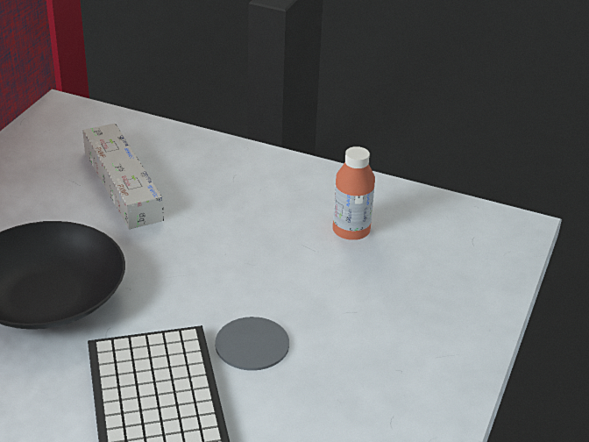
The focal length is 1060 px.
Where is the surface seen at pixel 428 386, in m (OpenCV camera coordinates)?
(0.149, 0.184, 1.179)

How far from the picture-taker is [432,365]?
120.5cm

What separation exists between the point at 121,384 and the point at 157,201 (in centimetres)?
31.1

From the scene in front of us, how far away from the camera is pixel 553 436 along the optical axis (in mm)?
2381

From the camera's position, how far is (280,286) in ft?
4.289

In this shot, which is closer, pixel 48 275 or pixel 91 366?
pixel 91 366

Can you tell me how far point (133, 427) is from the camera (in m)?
1.096

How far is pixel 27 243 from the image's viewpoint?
4.344ft

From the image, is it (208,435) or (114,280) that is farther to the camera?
(114,280)

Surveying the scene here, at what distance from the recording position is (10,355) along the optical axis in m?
1.198

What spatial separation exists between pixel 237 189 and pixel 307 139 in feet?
4.881

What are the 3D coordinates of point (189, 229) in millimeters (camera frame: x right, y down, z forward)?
(-137, 11, 1393)

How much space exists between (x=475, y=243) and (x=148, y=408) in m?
0.504

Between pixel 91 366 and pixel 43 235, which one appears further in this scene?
pixel 43 235

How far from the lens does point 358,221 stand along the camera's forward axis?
53.90 inches

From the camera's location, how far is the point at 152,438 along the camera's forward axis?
108.5cm

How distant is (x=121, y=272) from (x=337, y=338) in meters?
0.266
